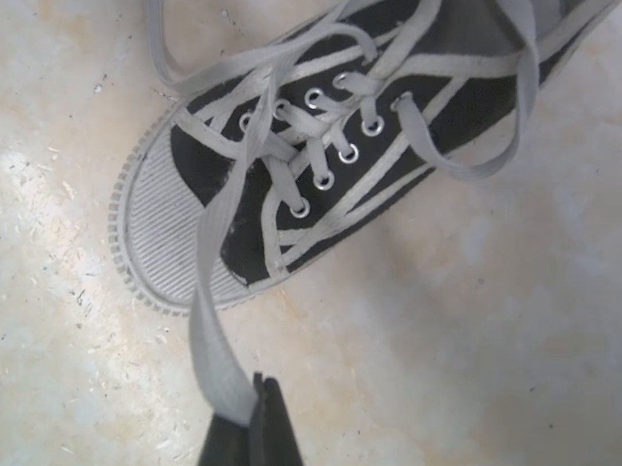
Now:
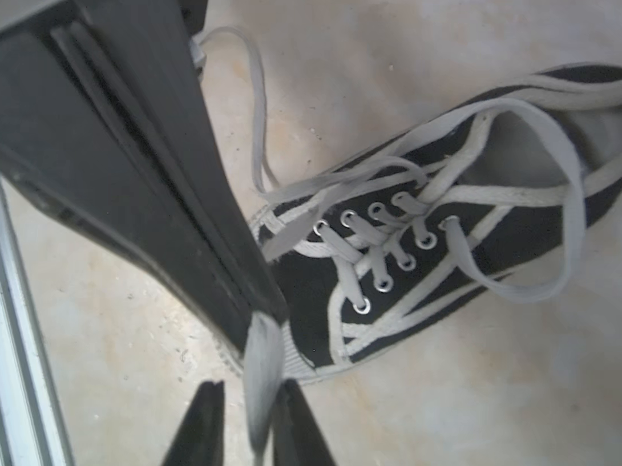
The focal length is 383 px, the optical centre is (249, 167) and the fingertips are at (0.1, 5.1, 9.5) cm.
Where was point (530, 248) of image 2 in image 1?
[473, 126]
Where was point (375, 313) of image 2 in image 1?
[314, 215]
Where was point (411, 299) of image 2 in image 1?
[355, 194]
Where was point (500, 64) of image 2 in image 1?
out of view
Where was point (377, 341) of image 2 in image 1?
[317, 245]
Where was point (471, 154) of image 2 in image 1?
[425, 20]
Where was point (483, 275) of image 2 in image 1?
[439, 154]
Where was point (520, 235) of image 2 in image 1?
[467, 113]
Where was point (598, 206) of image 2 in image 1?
[537, 79]
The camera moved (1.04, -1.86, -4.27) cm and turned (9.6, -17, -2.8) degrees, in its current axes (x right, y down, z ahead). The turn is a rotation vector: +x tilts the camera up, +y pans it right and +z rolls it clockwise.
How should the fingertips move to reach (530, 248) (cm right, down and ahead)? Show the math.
Same point in image 1: (473, 126)
Lens distortion: small
Without the rotation = (473, 126) rotated by (-9.6, 17, 2.8) degrees = (664, 206)
Parallax in x = 664 − 530 = 134 px
Pixels from centre = 664 − 249 = 415 px
Depth = (focal length × move right − pixels from centre × move ahead) / parallax = (383 × 1.04 − 415 × (-4.27)) / 134 = (398.32 − (-1772.05)) / 134 = 2170.37 / 134 = 16.2 cm
Right of the camera ≈ 11.9 cm
Down from the camera ≈ 3.2 cm
From the fingertips = (right, down, depth) − fingertips = (11.9, 3.2, 16.2) − (0.1, 5.1, 9.5) = (11.8, -1.9, 6.7) cm
Would the fingertips close on that exact spot? no
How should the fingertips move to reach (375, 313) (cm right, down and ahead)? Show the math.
Same point in image 1: (314, 215)
Lens distortion: small
Without the rotation = (314, 215) rotated by (-9.6, 17, 2.8) degrees = (442, 298)
Parallax in x = 442 − 375 = 67 px
Pixels from centre = 442 − 249 = 193 px
Depth = (focal length × move right − pixels from centre × move ahead) / parallax = (383 × 1.04 − 193 × (-4.27)) / 67 = (398.32 − (-824.11)) / 67 = 1222.43 / 67 = 18.2 cm
Right of the camera ≈ 6.0 cm
Down from the camera ≈ 6.4 cm
From the fingertips = (right, down, depth) − fingertips = (6.0, 6.4, 18.2) − (0.1, 5.1, 9.5) = (5.9, 1.3, 8.7) cm
Would the fingertips close on that exact spot? no
